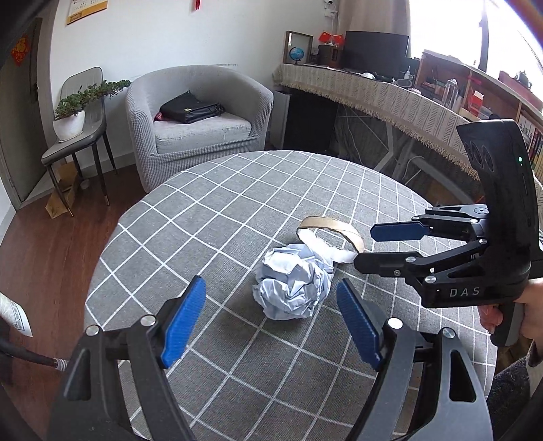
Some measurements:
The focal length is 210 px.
In terms of distance from the camera, does the spot at (262,233) exceed the grey armchair at (200,115)? (yes/no) no
Figure out whether the spot at (146,298) or the round table at (210,217) is nearer the camera. the spot at (146,298)
What's the z-distance of the spot at (356,337) from the camera? Answer in centimeters. 7.8 centimeters
Please identify which of the spot at (244,79) and the spot at (278,85) is nearest the camera. the spot at (244,79)
